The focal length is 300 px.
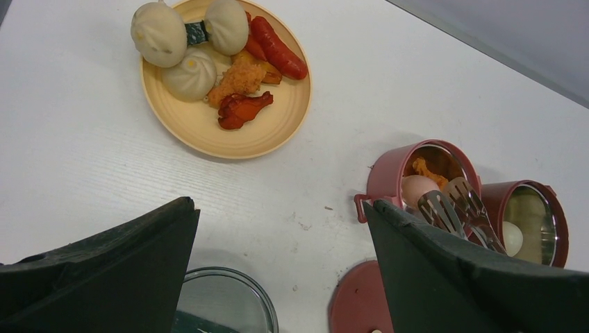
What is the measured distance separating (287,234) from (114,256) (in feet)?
0.996

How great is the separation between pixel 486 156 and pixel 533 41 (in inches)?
9.20

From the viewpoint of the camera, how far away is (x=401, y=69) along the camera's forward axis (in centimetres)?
48.2

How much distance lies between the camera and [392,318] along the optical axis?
117 mm

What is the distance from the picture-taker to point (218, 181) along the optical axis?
35.5cm

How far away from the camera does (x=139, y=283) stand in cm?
9.5

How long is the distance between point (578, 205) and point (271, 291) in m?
0.670

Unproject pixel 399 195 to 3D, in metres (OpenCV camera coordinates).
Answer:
(0.130, 0.031, 0.367)

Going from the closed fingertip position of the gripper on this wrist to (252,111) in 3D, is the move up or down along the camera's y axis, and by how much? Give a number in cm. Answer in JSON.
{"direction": "up", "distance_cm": 8.6}

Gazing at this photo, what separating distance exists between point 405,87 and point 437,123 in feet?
0.274

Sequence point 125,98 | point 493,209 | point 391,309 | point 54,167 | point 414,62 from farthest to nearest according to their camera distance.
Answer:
point 414,62
point 493,209
point 125,98
point 54,167
point 391,309

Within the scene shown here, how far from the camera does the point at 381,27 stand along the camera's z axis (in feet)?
1.564

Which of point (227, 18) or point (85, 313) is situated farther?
point (227, 18)

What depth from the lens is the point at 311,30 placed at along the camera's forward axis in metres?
0.428

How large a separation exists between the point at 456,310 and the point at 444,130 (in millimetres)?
491

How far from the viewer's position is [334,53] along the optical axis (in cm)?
43.8

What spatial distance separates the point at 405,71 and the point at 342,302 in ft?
1.196

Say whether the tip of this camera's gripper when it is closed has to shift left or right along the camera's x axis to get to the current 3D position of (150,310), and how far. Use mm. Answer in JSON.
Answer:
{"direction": "left", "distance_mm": 44}

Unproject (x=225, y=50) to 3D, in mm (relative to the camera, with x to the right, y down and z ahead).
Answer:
(-77, -137, 341)

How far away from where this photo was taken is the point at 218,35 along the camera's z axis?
0.326 meters

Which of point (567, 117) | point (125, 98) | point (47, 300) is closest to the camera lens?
point (47, 300)

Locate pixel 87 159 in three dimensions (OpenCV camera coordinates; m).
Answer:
(-0.212, -0.011, 0.308)

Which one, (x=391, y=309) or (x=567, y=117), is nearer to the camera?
(x=391, y=309)

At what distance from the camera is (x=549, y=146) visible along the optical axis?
23.72 inches

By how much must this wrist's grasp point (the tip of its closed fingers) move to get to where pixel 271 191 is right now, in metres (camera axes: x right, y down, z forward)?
(-0.021, 0.009, 0.228)

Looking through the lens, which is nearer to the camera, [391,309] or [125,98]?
[391,309]

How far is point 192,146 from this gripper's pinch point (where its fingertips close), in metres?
0.206
